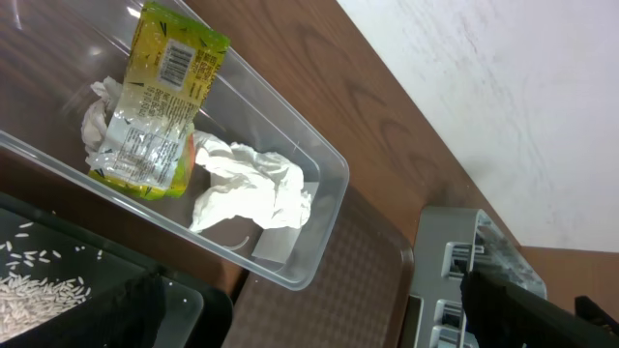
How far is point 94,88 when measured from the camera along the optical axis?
212 millimetres

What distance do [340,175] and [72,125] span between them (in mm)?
229

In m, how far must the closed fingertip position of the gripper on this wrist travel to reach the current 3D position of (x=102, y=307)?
0.053

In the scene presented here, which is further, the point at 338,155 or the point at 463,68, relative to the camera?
the point at 463,68

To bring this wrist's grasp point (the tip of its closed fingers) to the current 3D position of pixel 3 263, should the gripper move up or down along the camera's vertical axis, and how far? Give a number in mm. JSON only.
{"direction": "down", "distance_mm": 26}

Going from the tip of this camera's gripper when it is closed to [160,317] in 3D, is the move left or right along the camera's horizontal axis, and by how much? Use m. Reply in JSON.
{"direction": "left", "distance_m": 0.046}

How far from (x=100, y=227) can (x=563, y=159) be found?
2.487 ft

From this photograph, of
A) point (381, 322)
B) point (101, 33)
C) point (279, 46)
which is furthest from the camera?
point (381, 322)

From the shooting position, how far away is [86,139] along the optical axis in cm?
21.6

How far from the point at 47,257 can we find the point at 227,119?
178mm

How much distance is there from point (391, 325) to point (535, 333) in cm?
48.9

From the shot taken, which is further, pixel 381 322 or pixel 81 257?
pixel 381 322

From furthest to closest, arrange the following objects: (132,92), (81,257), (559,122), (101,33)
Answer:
(559,122) > (101,33) > (81,257) > (132,92)

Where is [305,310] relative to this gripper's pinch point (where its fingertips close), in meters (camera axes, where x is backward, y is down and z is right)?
(-0.289, 0.133, -0.007)

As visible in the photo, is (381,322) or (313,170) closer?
(313,170)

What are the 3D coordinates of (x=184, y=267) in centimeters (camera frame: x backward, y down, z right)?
(-29.4, 8.7, -12.0)

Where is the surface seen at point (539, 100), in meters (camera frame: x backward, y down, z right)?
(-0.511, -0.123, 0.373)

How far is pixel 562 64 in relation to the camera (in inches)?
17.58

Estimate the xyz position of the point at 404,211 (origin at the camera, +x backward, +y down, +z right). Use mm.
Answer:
(-558, 65, 165)

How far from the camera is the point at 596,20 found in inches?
15.22

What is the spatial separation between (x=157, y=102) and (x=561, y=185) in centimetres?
80.5

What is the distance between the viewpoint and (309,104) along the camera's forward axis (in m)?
0.419

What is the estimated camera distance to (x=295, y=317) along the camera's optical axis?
1.224ft

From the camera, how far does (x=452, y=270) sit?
511 mm

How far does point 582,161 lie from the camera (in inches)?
23.62

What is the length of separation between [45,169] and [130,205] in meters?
0.104

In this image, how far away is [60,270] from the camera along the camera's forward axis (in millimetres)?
229
